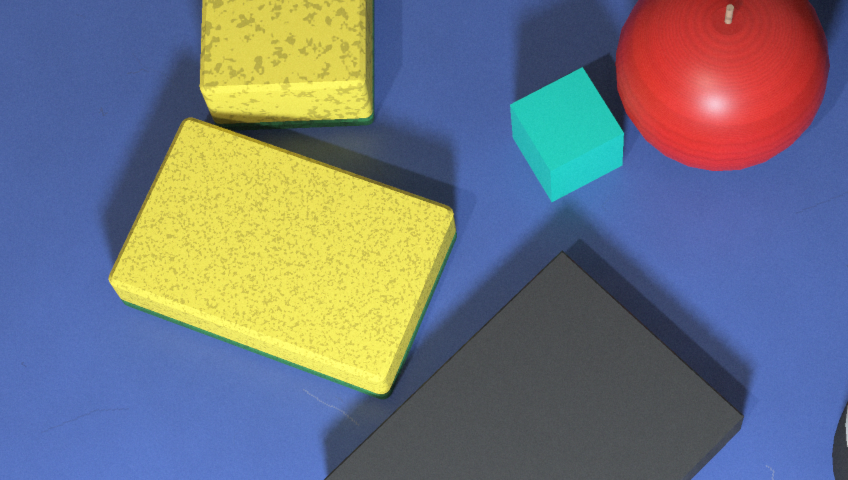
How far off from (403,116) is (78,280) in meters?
0.139

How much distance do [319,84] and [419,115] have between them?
0.050 m

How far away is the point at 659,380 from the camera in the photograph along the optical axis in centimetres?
70.1

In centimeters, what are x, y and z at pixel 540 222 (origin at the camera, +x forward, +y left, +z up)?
(74.7, -4.4, 0.7)

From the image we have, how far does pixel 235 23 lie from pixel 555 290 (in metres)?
0.157

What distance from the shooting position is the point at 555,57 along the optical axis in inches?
30.33

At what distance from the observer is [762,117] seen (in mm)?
695

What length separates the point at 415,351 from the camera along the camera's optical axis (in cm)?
73.3

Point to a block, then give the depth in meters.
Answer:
[567, 134], 0.725 meters

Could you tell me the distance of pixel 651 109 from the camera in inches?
27.76

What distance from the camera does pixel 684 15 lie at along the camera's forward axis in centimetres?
69.6

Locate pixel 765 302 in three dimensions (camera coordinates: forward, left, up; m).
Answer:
(0.729, -0.125, -0.023)

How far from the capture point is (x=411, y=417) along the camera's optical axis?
0.703 meters

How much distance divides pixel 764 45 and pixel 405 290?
0.153 m

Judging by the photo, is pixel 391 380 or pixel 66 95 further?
pixel 66 95

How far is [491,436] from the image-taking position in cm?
69.8

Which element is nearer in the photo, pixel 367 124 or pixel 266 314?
pixel 266 314

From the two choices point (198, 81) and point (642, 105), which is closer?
point (642, 105)
